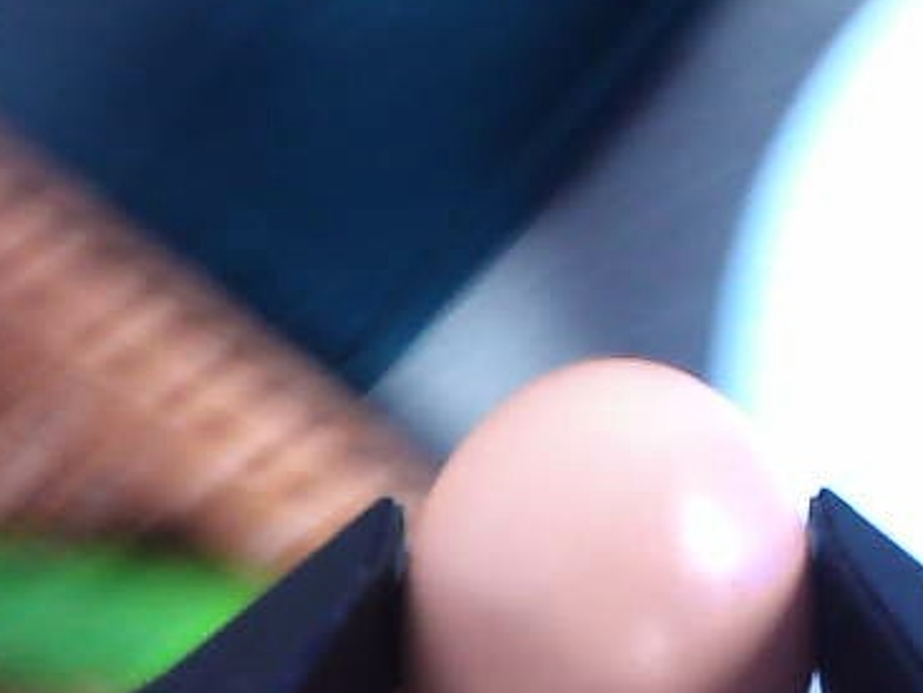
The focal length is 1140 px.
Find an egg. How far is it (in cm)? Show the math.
Pixel: (609, 641)
Edge pixels: (407, 607), (808, 607)
Size in the image = 808 - 407 = 401 px
Actual size: about 3.7 cm
Depth = focal length * actual size / size in the image = 1140 * 3.7 / 401 = 10.5 cm
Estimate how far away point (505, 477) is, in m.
0.108
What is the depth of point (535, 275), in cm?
31.5
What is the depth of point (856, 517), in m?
0.119
